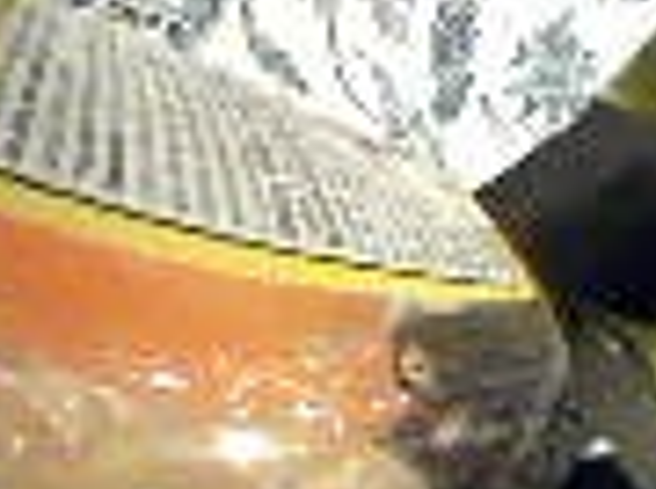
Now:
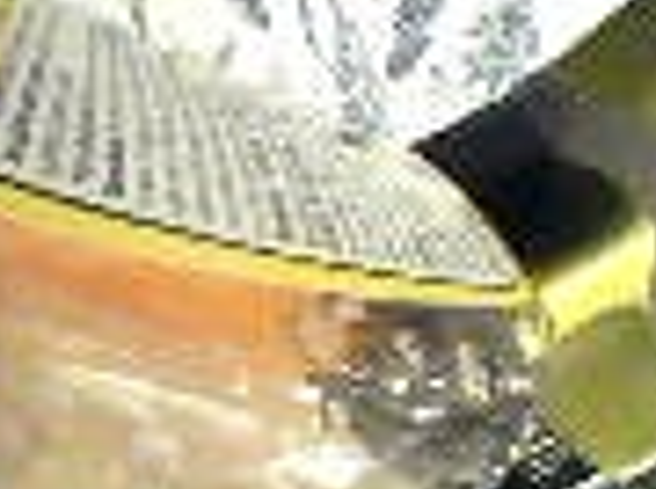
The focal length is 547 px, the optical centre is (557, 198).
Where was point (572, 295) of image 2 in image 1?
out of view
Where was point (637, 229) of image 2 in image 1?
out of view
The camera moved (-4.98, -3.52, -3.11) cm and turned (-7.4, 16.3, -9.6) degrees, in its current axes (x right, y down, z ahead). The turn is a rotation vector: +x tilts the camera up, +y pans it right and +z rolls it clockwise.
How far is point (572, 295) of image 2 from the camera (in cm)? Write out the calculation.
In image 1: out of view, so can't triangulate
Estimated depth ≈ 150.3 cm
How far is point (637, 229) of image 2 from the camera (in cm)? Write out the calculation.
In image 1: out of view, so can't triangulate
Estimated depth ≈ 154.2 cm
